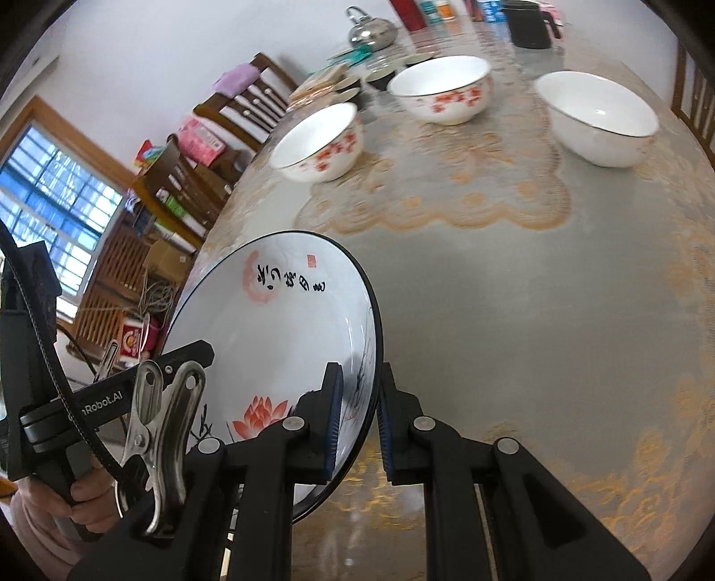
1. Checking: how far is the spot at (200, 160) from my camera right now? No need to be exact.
about 57 in
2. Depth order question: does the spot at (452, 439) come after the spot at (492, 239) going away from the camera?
no
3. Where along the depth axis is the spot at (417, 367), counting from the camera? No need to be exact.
about 7 in
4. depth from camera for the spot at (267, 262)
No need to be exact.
about 7 in
